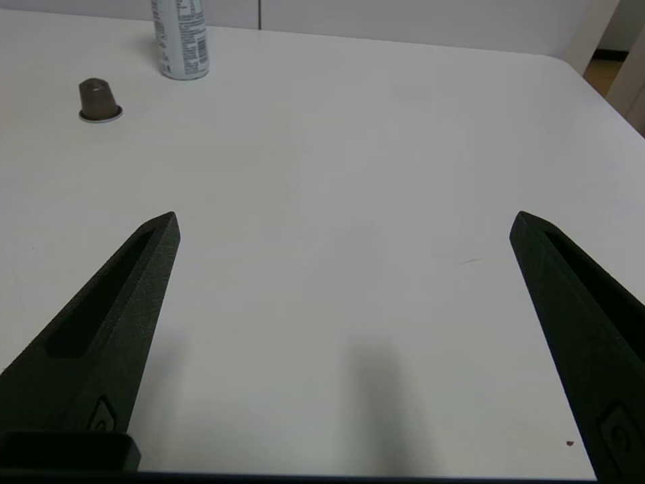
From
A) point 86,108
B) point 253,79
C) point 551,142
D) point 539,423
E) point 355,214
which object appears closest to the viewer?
point 539,423

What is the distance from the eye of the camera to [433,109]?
43.6 centimetres

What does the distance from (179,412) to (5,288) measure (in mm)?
127

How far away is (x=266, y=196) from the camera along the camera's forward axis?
0.308 m

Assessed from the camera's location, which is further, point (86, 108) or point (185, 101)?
point (185, 101)

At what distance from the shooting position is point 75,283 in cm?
23.6

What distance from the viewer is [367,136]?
38.4 cm

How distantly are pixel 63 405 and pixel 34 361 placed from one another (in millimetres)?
12

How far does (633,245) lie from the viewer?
30.2 centimetres

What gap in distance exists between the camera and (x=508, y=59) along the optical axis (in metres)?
0.558

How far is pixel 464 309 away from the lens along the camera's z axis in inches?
9.73

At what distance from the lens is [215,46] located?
519 mm

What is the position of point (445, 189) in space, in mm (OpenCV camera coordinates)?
(93, -40, 333)

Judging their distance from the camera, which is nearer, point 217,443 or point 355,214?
point 217,443

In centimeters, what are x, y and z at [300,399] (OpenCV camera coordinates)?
(-1.0, 7.2, 19.9)

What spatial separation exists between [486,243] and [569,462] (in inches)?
5.49

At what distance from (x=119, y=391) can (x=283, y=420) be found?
124mm

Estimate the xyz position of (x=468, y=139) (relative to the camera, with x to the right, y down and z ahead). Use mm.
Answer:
(130, -92, 394)

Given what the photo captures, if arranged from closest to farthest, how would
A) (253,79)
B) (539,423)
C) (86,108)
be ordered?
(539,423) → (86,108) → (253,79)

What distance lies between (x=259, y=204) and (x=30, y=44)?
399 mm

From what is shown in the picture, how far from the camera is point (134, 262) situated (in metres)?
0.097

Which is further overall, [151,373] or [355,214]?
[355,214]

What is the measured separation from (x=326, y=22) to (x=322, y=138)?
0.272 metres
